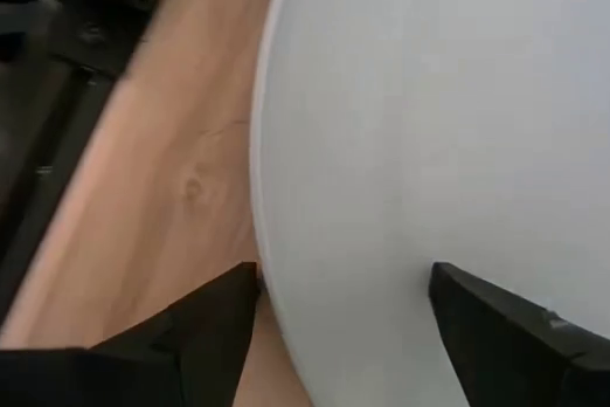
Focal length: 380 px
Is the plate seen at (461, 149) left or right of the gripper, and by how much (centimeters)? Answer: right: 3.5
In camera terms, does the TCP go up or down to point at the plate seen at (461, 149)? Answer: up
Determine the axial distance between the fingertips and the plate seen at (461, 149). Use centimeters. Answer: 1.7
